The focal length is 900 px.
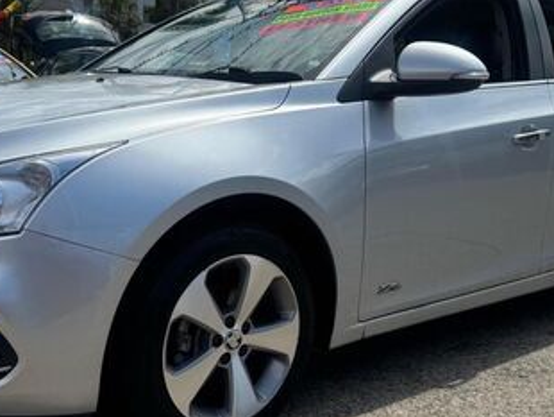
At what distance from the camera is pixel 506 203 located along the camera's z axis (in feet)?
11.9

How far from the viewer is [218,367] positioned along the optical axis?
2.78 meters

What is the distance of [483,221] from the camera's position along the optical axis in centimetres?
355

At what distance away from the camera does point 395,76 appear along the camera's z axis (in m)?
3.19

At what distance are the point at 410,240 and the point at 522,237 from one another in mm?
751

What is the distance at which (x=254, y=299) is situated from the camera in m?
2.81

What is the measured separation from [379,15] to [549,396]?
157cm

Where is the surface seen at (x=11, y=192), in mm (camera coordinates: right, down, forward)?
(-704, -42, 2390)

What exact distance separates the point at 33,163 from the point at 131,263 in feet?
1.23

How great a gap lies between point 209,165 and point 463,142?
1193 mm

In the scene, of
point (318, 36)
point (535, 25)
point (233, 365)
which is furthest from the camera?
point (535, 25)

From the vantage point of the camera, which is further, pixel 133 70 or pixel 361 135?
pixel 133 70

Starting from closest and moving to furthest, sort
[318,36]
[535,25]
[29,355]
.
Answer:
[29,355] → [318,36] → [535,25]

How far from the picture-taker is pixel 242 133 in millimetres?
2787

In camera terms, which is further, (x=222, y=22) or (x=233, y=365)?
(x=222, y=22)

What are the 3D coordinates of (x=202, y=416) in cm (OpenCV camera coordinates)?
(-23, 64, 277)

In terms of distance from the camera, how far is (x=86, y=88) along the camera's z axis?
3.26 meters

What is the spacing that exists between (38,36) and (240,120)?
35.7ft

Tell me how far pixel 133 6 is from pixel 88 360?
65.1 metres

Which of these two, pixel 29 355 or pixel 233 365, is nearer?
pixel 29 355

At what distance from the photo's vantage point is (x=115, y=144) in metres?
2.54

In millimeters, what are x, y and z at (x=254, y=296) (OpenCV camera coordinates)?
(-70, 273, 2803)

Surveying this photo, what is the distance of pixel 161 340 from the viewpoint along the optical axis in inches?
101
